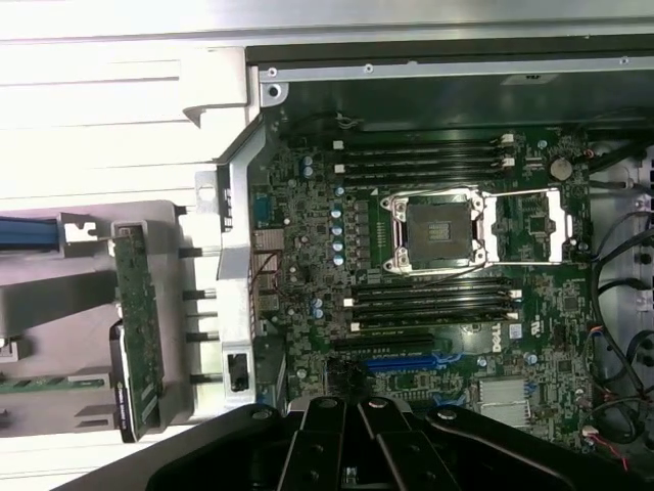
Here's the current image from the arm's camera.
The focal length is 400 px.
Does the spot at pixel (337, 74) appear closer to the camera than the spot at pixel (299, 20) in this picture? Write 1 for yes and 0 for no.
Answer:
1
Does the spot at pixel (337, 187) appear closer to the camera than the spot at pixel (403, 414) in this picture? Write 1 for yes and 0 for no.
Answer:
0
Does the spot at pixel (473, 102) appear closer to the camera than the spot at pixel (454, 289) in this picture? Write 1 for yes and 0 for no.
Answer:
1
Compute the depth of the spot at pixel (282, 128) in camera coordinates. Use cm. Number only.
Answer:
31.0
